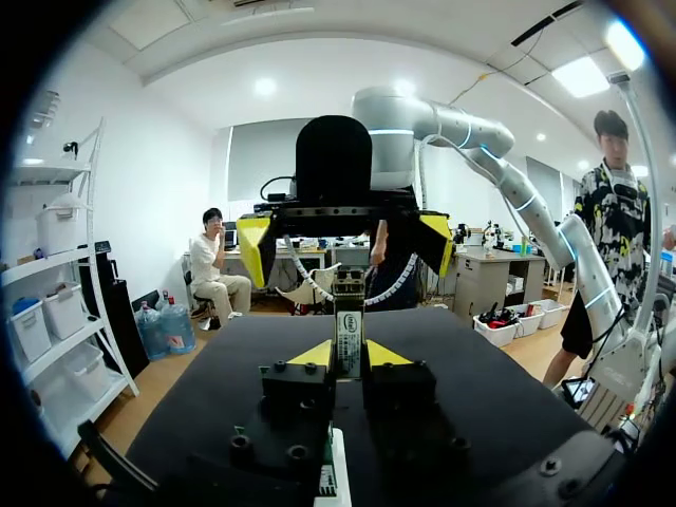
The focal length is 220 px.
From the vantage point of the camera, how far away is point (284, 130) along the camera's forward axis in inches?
105.23

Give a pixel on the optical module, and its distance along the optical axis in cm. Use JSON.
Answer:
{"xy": [348, 322], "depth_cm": 10.6}

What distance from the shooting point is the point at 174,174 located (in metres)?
1.91

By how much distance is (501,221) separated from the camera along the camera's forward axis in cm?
290.1

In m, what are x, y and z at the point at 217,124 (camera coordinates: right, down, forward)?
(-1.899, -1.942, 2.363)

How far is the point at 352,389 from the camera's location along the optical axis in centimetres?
33.7

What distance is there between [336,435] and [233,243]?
2.98m

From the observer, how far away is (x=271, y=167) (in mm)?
2760

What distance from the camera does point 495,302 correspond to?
1616 millimetres

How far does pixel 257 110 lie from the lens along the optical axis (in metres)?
2.25

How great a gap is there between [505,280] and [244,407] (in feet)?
7.09

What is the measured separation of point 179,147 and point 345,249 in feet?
8.18

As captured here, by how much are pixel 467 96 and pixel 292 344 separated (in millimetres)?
2802

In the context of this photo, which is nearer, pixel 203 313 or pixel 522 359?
pixel 522 359

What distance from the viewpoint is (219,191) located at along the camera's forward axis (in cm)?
277.1

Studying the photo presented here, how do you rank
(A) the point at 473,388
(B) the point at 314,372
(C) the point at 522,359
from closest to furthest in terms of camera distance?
(B) the point at 314,372
(A) the point at 473,388
(C) the point at 522,359

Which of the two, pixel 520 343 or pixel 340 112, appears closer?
pixel 520 343

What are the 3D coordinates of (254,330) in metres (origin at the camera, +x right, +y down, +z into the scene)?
(-0.252, 0.191, 0.534)
